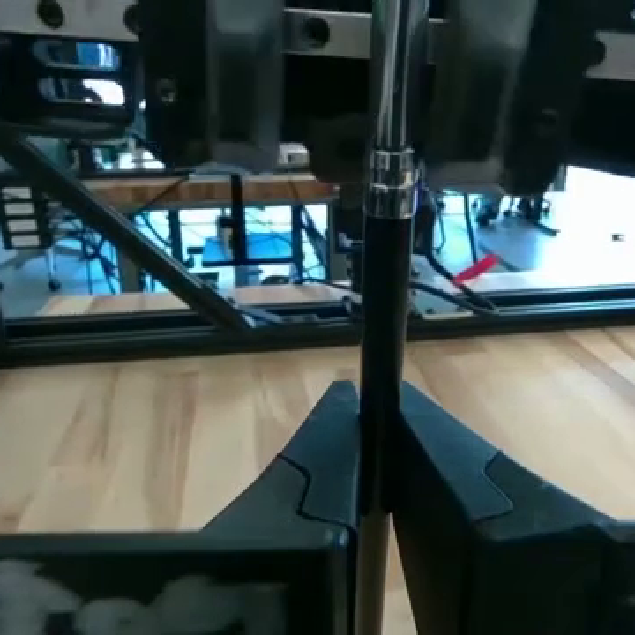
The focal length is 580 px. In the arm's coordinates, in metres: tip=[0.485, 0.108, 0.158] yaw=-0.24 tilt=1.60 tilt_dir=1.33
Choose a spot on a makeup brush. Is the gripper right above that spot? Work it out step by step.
Makeup brush: at (381, 230)
Going straight down, the gripper lands: below the image
Error right in the image ≈ 0.000 m
Error up in the image ≈ -0.006 m, after correcting for the viewing angle (in raw pixels, the point is above the landing spot)
Image right, in the arm's axes = (cos(yaw), sin(yaw)) = (cos(-0.24), sin(-0.24)) = (0.971, -0.238)
Image up, in the arm's axes = (-sin(yaw), cos(yaw)) = (0.238, 0.971)
Move = error right × image right + error up × image up = 0.000 × (0.971, -0.238) + (-0.006) × (0.238, 0.971) = (-0.001, -0.006) m
New position = tip + move = (0.485, 0.108) + (-0.001, -0.006) = (0.484, 0.102) m
Length of the move = √((-0.001)² + (-0.006)²) = 0.006 m
Lined up (within 0.02 m)? 0.006 < 0.02, so yes
